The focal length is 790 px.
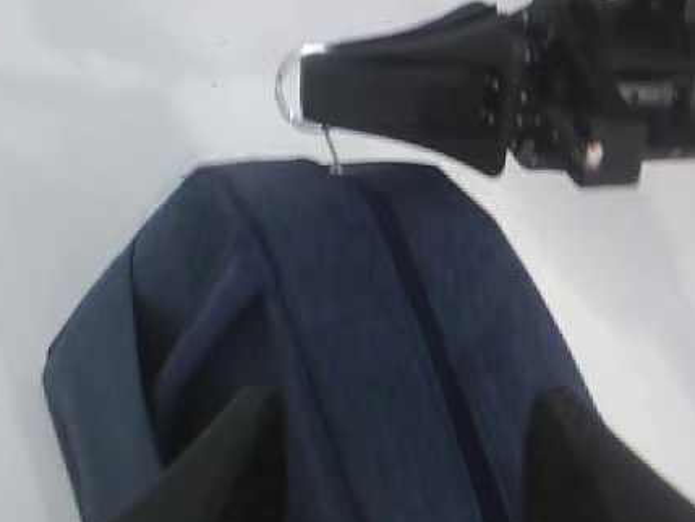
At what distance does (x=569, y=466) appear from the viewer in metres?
0.095

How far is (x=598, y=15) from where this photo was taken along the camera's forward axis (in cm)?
24.5

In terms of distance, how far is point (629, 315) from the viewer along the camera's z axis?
55.6 centimetres

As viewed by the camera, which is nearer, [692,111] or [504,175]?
[692,111]

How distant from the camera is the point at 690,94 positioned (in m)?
0.244

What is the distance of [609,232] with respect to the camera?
1.924ft

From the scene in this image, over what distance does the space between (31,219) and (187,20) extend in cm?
16.8

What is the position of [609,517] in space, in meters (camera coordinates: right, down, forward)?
(0.027, 0.026, 0.081)

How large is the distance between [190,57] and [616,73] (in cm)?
30.3

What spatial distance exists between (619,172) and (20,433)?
267 millimetres

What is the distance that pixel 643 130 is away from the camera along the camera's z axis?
23.5 cm

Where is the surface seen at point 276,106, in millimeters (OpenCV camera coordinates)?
(-44, -95, 491)

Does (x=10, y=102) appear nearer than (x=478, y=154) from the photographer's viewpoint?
No

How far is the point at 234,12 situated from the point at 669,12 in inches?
12.67

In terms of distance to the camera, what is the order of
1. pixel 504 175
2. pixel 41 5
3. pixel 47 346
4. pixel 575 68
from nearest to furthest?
pixel 575 68
pixel 47 346
pixel 41 5
pixel 504 175

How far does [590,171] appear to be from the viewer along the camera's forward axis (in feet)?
0.777

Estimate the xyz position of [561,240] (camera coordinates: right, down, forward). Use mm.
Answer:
(152, -14, 557)

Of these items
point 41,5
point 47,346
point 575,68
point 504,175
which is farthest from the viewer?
point 504,175

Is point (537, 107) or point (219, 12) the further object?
point (219, 12)

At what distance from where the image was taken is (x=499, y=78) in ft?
0.806

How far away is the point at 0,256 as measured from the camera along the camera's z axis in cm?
37.8

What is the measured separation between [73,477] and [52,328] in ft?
0.236

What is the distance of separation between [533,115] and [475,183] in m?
0.292
